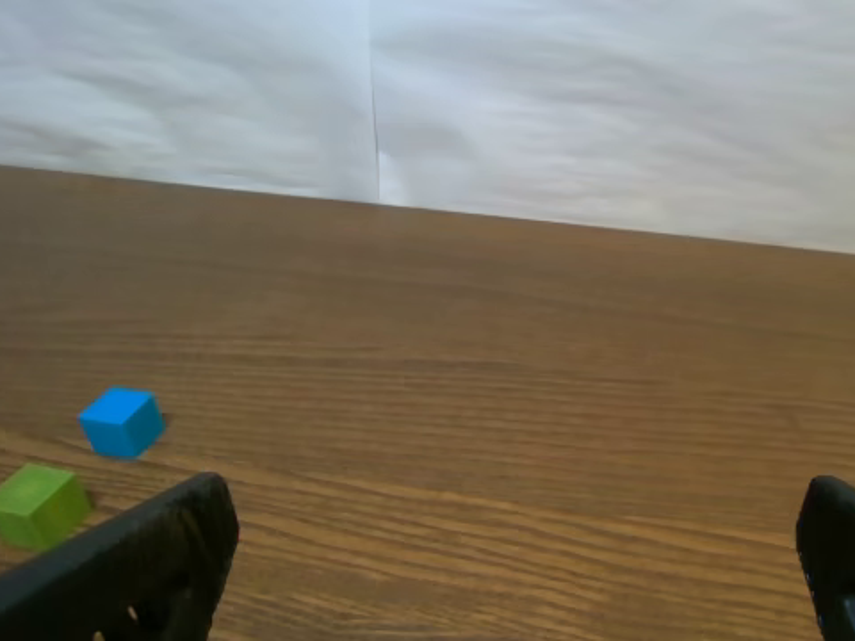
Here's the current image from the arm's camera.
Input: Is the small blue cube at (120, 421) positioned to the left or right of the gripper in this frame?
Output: Left, judging by the image.
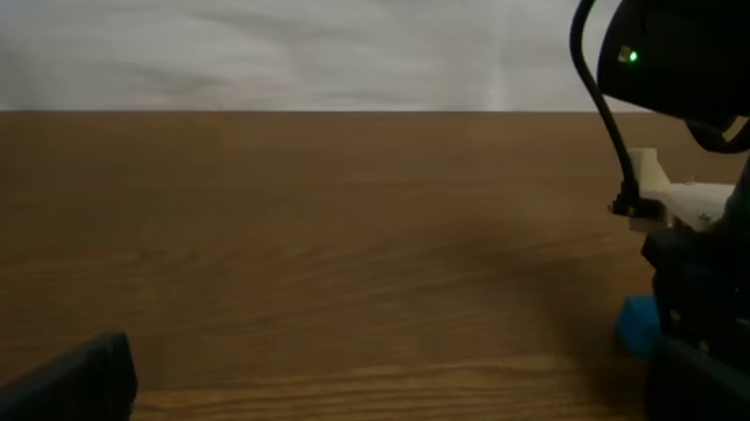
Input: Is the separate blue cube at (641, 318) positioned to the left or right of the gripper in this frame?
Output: Right, judging by the image.
